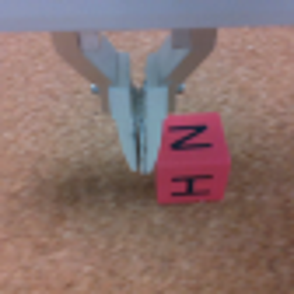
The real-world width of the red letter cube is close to 0.032 m.
